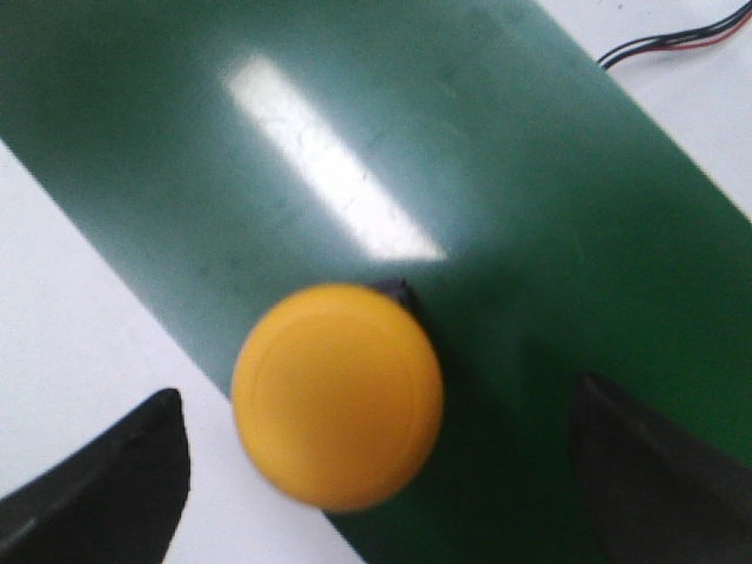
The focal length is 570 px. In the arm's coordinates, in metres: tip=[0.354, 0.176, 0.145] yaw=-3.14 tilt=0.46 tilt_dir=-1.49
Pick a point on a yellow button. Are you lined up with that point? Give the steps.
Yellow button: at (337, 390)
Spot straight below the gripper: (383, 426)
Offset right in the picture ≈ -0.007 m
Offset up in the picture ≈ 0.009 m
Picture right, in the arm's axes = (cos(yaw), sin(yaw)) = (cos(-3.14), sin(-3.14)) = (-1.000, -0.002)
Picture up, in the arm's axes = (-sin(yaw), cos(yaw)) = (0.002, -1.000)
Move = offset right × picture right + offset up × picture up = -0.007 × (-1.000, -0.002) + 0.009 × (0.002, -1.000) = (0.007, -0.009) m
Goal = tip + move = (0.354, 0.176) + (0.007, -0.009) = (0.361, 0.167) m
Length of the move = √(0.007² + (-0.009)²) = 0.011 m
Lined up (within 0.02 m)? 0.011 < 0.02, so yes
